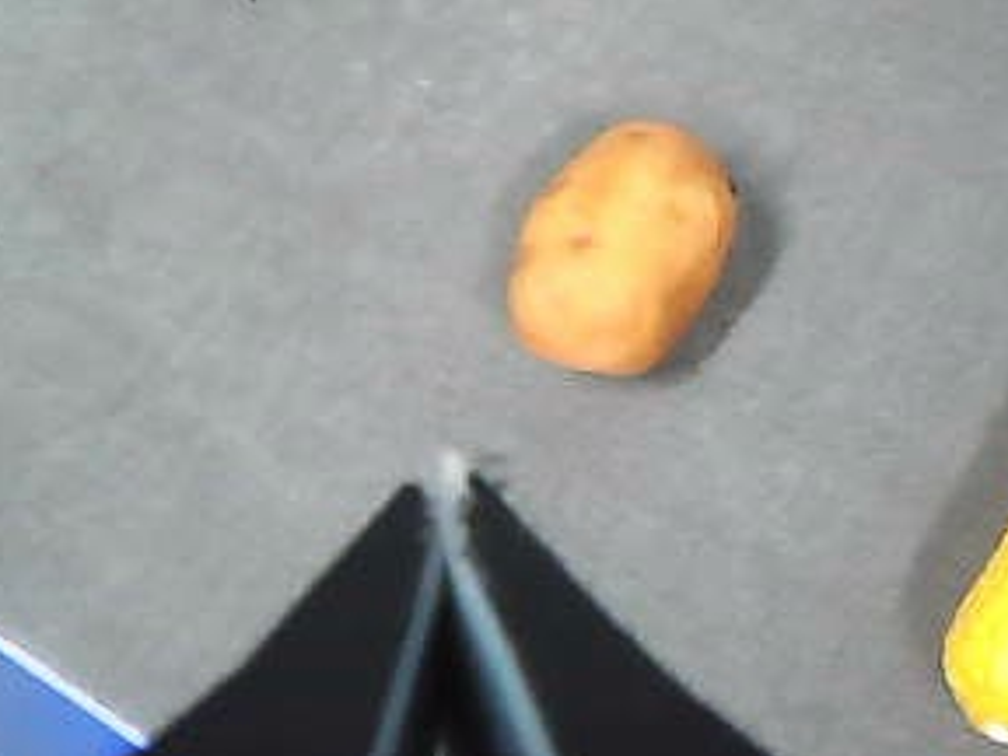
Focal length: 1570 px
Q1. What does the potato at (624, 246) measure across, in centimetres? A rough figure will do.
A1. Best guess: 6 centimetres.

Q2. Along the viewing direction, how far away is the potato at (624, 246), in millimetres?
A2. The camera is 482 millimetres from the potato at (624, 246).

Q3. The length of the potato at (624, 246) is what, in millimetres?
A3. I'd put the potato at (624, 246) at 86 millimetres.

